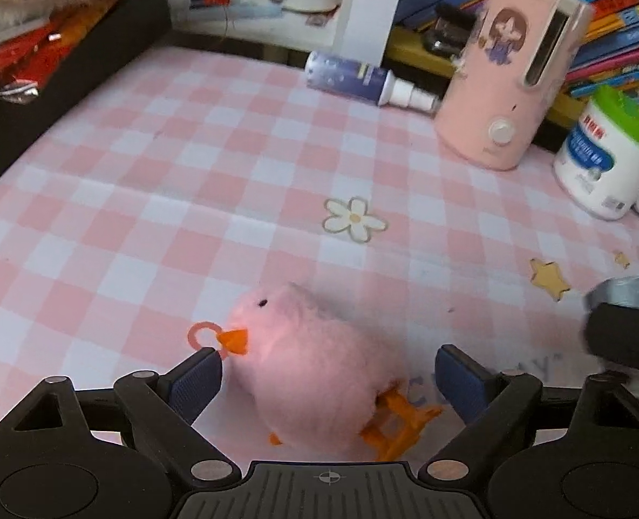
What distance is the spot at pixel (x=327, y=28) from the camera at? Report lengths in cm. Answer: Close to 43.9 cm.
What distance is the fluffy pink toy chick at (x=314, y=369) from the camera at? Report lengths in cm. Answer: Close to 12.3 cm.
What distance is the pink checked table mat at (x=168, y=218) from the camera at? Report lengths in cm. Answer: Close to 21.7 cm.
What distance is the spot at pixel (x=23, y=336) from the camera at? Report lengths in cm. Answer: Close to 15.5 cm.
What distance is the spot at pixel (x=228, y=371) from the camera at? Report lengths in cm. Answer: Close to 16.8 cm.
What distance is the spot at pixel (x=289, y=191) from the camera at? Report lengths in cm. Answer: Close to 24.7 cm.
